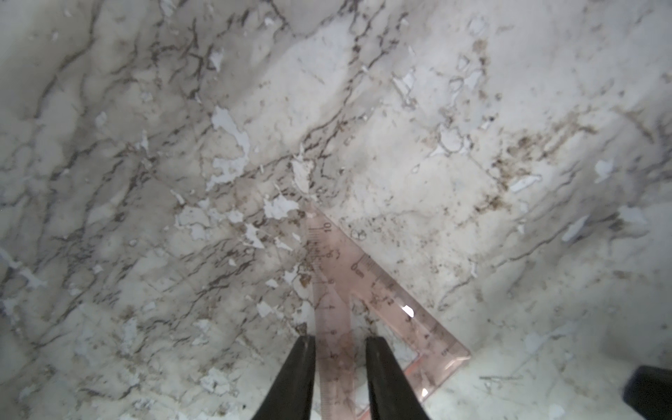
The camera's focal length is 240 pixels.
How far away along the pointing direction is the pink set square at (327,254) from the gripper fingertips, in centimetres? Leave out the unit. 1.4
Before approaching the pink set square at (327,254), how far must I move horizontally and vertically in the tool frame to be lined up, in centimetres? left by 0.4, up by 3.3
